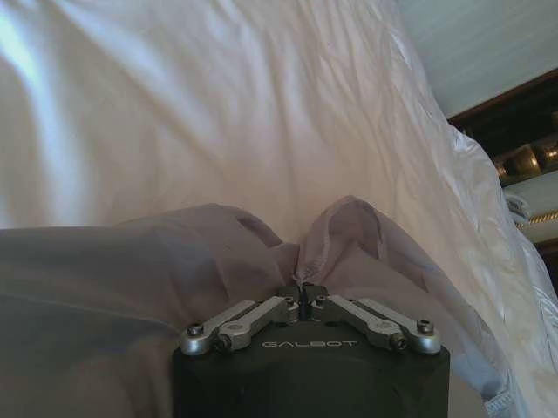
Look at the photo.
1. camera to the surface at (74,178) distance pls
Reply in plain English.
The depth of the surface at (74,178) is 14.6 centimetres.
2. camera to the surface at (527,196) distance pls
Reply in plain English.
The depth of the surface at (527,196) is 225.5 centimetres.
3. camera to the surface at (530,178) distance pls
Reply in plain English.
The depth of the surface at (530,178) is 232.8 centimetres.
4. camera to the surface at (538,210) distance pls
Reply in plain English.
The depth of the surface at (538,210) is 212.8 centimetres.
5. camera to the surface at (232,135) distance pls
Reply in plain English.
The depth of the surface at (232,135) is 24.2 centimetres.
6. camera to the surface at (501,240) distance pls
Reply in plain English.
The depth of the surface at (501,240) is 100.7 centimetres.
